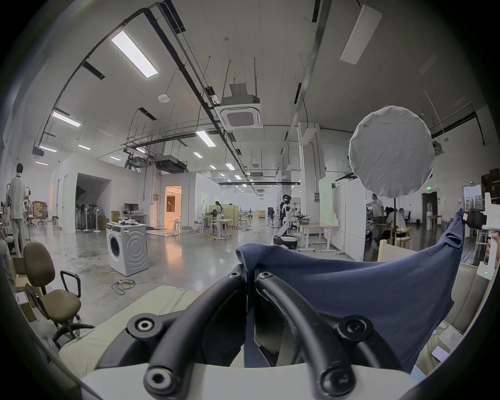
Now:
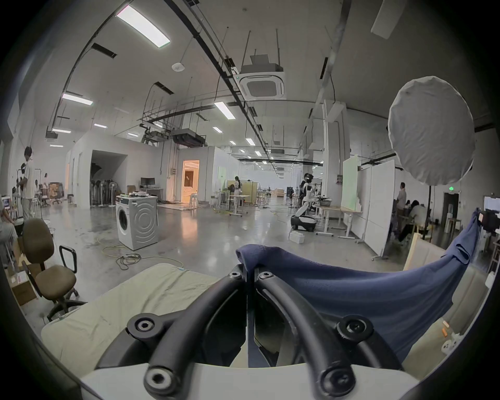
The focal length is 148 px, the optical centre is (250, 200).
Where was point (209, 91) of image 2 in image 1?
[191, 119]
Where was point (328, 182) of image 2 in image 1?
[306, 200]
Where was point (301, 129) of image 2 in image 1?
[278, 151]
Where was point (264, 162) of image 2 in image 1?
[244, 184]
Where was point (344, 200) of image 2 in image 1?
[322, 217]
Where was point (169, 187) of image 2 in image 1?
[152, 213]
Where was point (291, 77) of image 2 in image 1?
[267, 103]
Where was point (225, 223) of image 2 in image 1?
[210, 247]
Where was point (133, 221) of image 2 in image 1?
[126, 248]
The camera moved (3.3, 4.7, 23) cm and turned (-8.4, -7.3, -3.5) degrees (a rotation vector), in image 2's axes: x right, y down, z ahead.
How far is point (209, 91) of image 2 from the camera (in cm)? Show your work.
Same point in image 1: (191, 119)
Lens distortion: too large to triangulate
Estimated depth ≈ 485.9 cm
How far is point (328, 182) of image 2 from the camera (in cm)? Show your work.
Same point in image 1: (306, 200)
Lens distortion: too large to triangulate
Estimated depth ≈ 511.7 cm
